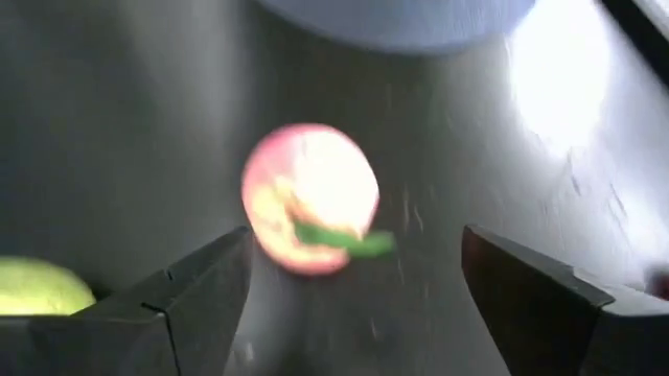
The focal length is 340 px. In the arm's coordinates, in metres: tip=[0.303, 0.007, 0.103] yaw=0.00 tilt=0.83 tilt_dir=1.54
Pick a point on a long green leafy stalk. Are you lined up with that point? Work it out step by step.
Long green leafy stalk: at (315, 235)
Spot straight below the gripper: (342, 294)
Error right in the image: about -0.017 m
Error up in the image: about 0.020 m
Image right, in the arm's axes = (cos(yaw), sin(yaw)) = (cos(0.00), sin(0.00)) = (1.000, 0.000)
Image up, in the arm's axes = (-sin(yaw), cos(yaw)) = (0.000, 1.000)
Move = error right * image right + error up * image up = -0.017 * (1.000, 0.000) + 0.020 * (0.000, 1.000) = (-0.017, 0.020) m
Target = tip + move = (0.303, 0.007) + (-0.017, 0.020) = (0.286, 0.027) m
Distance to move = sqrt((-0.017)^2 + 0.020^2) = 0.026 m
Lined up (within 0.02 m)? 0.026 >= 0.02, so no
